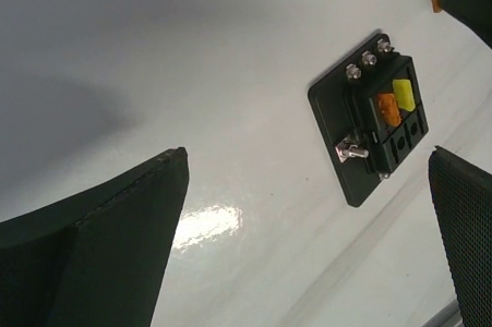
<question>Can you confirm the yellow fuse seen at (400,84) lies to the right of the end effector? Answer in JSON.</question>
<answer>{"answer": true}</answer>
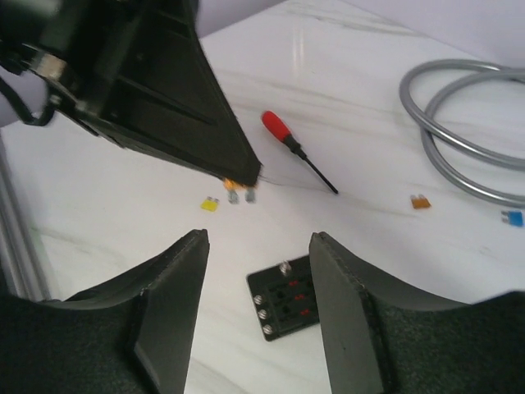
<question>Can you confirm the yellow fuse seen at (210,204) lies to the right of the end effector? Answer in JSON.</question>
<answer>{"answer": false}</answer>
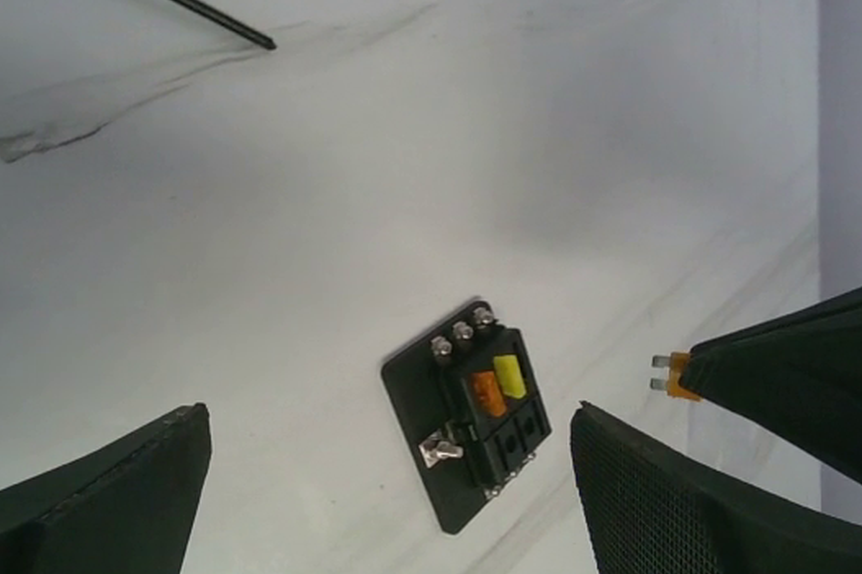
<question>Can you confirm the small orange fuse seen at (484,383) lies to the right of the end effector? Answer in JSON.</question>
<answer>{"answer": true}</answer>
